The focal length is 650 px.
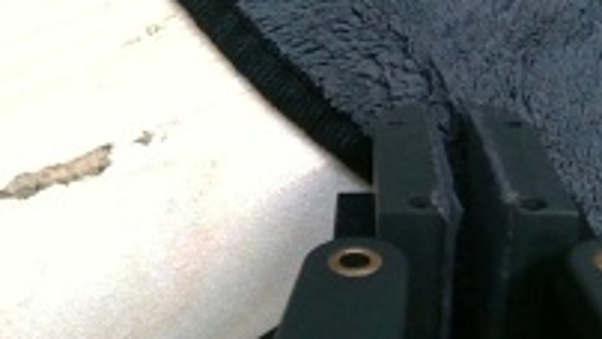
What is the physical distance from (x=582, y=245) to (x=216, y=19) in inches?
3.58

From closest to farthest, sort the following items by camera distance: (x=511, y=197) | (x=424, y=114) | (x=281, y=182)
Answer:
(x=511, y=197), (x=424, y=114), (x=281, y=182)

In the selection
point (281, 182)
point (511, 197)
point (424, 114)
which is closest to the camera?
point (511, 197)

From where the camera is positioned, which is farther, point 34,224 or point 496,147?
point 34,224

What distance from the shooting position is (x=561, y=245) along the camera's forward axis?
0.074 meters

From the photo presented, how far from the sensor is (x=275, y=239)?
4.50 inches

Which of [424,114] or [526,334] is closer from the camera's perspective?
[526,334]

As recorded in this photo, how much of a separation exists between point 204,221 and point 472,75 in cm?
5.4

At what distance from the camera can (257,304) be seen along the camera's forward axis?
0.359 ft

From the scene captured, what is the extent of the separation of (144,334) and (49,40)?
0.209 ft

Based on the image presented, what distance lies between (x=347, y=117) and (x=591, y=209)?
45mm

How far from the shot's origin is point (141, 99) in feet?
0.420

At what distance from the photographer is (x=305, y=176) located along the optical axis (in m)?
0.120

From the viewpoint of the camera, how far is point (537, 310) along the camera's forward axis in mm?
76

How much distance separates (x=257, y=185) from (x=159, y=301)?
0.025 metres

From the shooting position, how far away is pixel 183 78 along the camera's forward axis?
13.0cm

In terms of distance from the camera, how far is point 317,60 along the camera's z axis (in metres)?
0.129

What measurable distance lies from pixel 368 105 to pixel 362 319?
0.165ft

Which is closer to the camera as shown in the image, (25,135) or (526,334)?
(526,334)

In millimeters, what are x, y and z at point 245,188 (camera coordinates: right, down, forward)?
(-9, 3, 119)

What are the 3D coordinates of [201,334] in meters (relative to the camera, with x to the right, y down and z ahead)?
(-0.015, 0.026, 0.108)

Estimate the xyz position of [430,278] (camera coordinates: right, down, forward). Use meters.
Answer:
(0.016, 0.013, 0.078)

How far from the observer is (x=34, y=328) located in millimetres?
109
